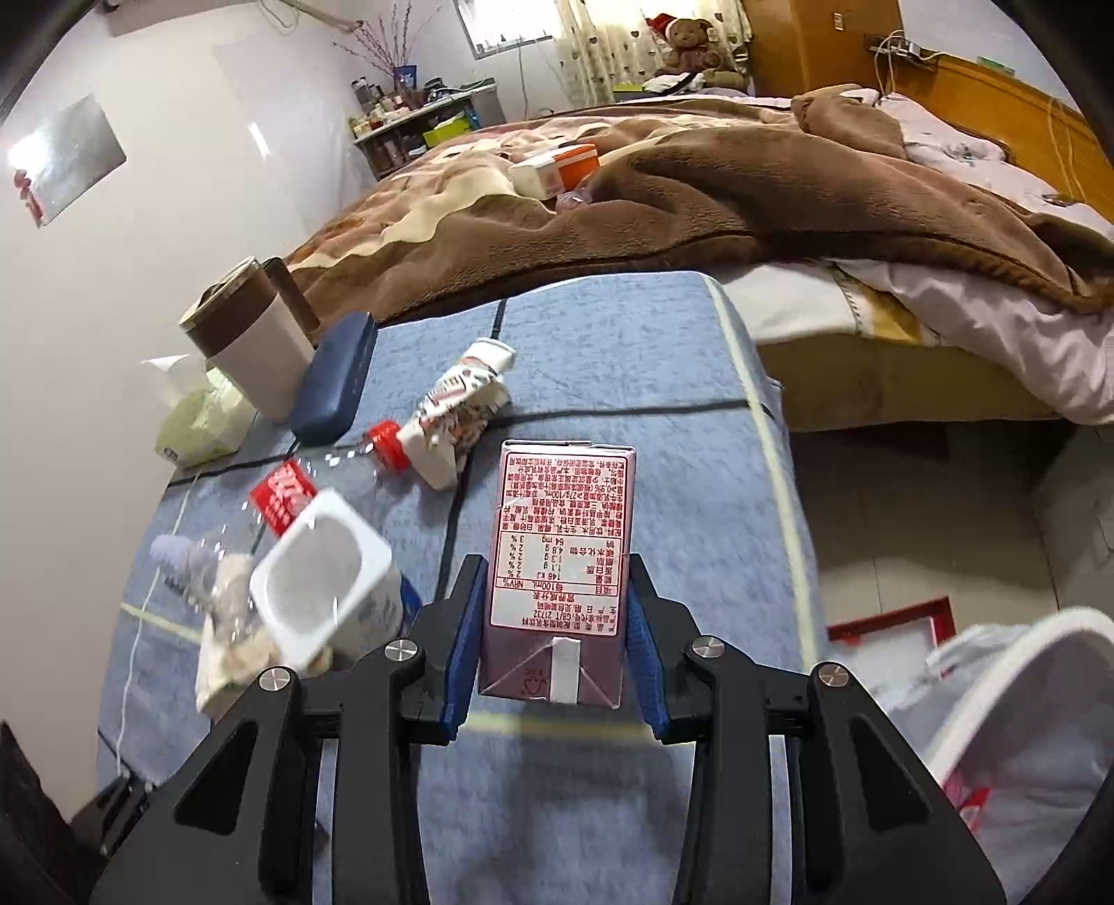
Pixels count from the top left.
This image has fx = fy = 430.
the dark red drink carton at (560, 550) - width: 3.5 centimetres
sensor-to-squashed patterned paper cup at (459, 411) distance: 21.5 centimetres
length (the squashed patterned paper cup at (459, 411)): 8.5 centimetres
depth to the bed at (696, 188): 43.6 centimetres
